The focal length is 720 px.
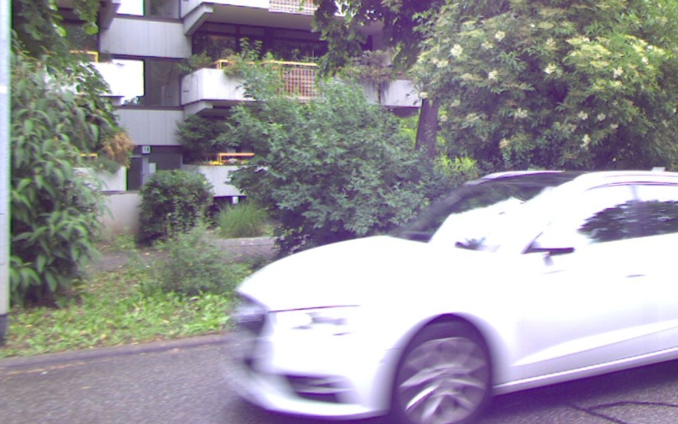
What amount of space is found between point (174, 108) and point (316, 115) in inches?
627

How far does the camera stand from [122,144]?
2110 cm

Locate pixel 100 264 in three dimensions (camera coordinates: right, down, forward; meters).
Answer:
(-2.83, 0.59, 9.38)

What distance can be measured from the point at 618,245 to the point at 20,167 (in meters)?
5.65

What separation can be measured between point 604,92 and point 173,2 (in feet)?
66.7

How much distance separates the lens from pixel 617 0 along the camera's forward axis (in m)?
8.43

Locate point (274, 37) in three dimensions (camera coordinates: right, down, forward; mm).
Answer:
(-2230, -5943, 25668)

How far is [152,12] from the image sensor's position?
23867 millimetres

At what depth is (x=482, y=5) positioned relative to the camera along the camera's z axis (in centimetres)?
910

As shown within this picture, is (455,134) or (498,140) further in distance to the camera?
(455,134)

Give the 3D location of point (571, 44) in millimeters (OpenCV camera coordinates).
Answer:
(2989, -2070, 8792)

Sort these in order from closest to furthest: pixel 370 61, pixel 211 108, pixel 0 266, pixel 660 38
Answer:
pixel 0 266, pixel 660 38, pixel 370 61, pixel 211 108

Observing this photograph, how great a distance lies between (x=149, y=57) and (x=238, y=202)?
28.0 ft

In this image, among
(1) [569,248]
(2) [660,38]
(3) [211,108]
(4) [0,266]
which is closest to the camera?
(1) [569,248]

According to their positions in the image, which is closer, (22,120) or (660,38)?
(22,120)

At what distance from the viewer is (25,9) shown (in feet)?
35.2

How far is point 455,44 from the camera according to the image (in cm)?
874

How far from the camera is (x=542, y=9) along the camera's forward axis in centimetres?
812

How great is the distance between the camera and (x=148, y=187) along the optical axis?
11.5 meters

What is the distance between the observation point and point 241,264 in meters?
9.32

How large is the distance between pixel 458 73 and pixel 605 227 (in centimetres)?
467

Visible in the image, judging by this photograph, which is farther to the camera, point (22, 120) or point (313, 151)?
point (313, 151)

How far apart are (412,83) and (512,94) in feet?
5.02
